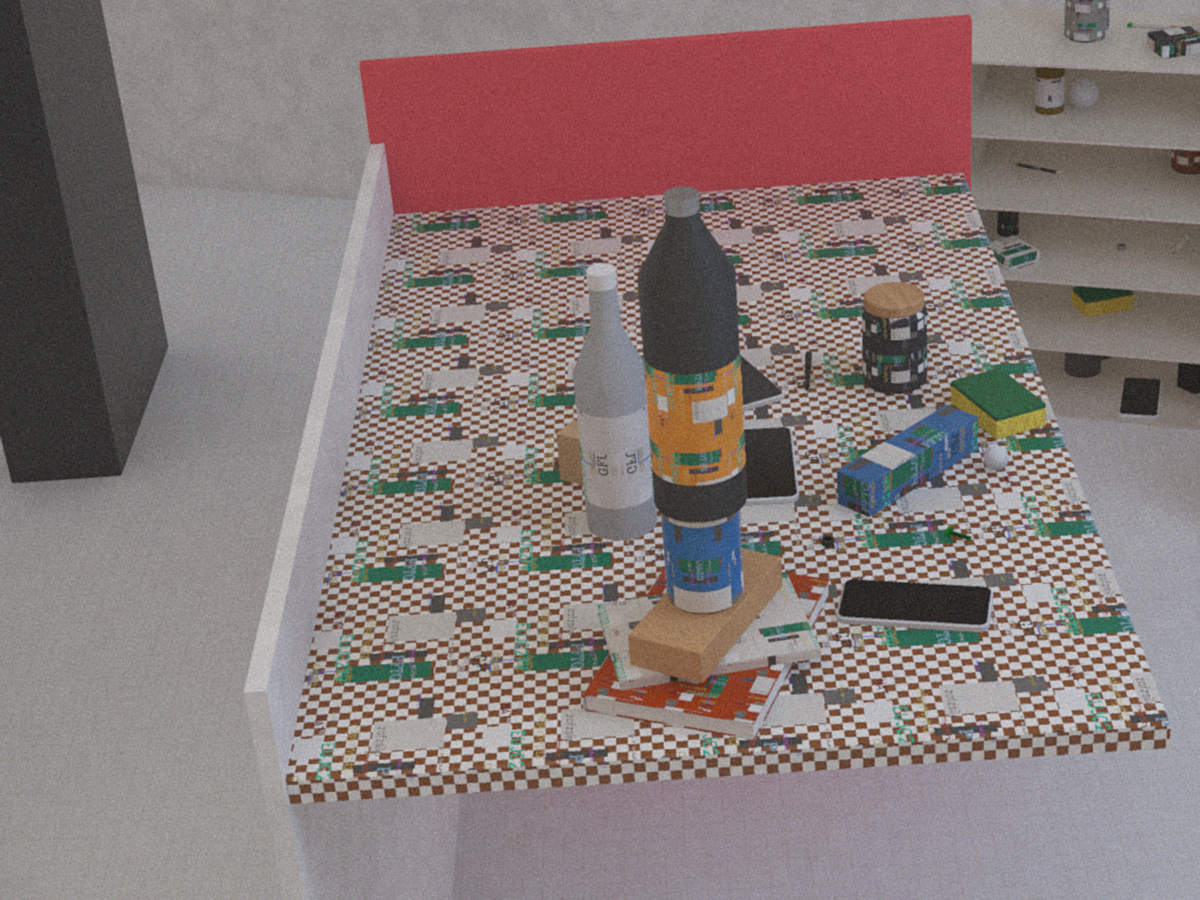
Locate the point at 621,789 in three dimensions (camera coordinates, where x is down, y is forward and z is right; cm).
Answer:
(53.6, 349.2, 3.4)

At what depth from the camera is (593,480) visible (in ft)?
7.653

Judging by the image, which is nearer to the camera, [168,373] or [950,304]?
[950,304]

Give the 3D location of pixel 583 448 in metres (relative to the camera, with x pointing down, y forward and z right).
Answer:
(-0.002, 2.325, -0.017)

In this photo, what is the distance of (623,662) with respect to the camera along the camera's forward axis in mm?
2113

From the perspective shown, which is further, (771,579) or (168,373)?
(168,373)

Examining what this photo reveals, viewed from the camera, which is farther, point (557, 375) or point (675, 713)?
point (557, 375)

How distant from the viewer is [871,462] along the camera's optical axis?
2.375 m

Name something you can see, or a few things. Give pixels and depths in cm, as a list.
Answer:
- box (707, 635): 207.9 cm
- bottle (692, 368): 196.5 cm

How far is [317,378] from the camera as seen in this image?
8.207 feet

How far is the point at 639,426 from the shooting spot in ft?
7.552

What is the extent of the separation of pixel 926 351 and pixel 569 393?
42.7 centimetres

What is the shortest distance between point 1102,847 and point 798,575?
4.159ft

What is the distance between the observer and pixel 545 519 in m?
2.408

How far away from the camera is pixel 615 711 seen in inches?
82.24

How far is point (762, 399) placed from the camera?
2588 millimetres

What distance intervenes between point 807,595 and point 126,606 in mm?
2154

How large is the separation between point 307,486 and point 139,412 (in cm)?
247.5
